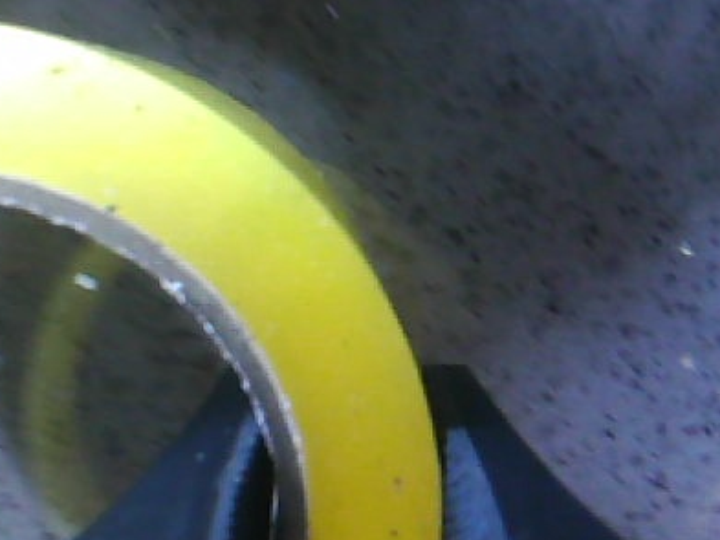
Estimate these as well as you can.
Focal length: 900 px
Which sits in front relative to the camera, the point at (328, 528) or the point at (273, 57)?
the point at (328, 528)
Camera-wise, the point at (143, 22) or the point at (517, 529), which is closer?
the point at (517, 529)
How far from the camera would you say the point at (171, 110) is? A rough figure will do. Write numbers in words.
seventy-nine millimetres
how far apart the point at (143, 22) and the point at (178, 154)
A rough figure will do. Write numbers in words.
one hundred seven millimetres
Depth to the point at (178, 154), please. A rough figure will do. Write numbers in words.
seventy-nine millimetres
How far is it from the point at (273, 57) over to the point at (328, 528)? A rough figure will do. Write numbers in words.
one hundred nine millimetres
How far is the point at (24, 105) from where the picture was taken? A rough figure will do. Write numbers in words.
seventy-seven millimetres
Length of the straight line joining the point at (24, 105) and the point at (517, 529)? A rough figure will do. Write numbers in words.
fifty-four millimetres
